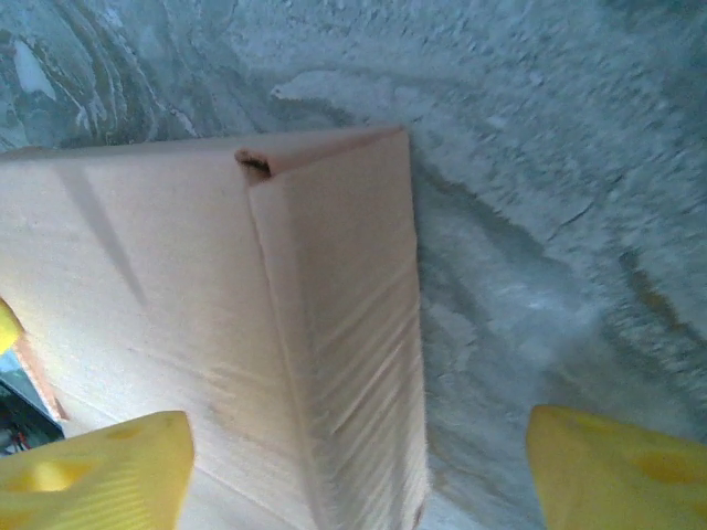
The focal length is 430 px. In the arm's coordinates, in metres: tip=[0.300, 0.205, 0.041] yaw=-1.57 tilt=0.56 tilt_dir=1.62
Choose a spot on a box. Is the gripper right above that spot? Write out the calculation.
Box: at (222, 281)
Going straight down, the gripper lands at: (359, 428)
Offset right in the picture ≈ -0.019 m
Offset up in the picture ≈ 0.038 m
Picture right, in the arm's axes = (cos(yaw), sin(yaw)) = (cos(-1.57), sin(-1.57)) = (0.001, -1.000)
Picture up, in the arm's axes = (-sin(yaw), cos(yaw)) = (1.000, 0.001)
Move = offset right * picture right + offset up * picture up = -0.019 * (0.001, -1.000) + 0.038 * (1.000, 0.001) = (0.038, 0.019) m
Goal = tip + move = (0.300, 0.205) + (0.038, 0.019) = (0.338, 0.224) m
Distance to move = sqrt(0.038^2 + 0.019^2) = 0.042 m
Lined up (within 0.02 m)? 0.042 >= 0.02, so no
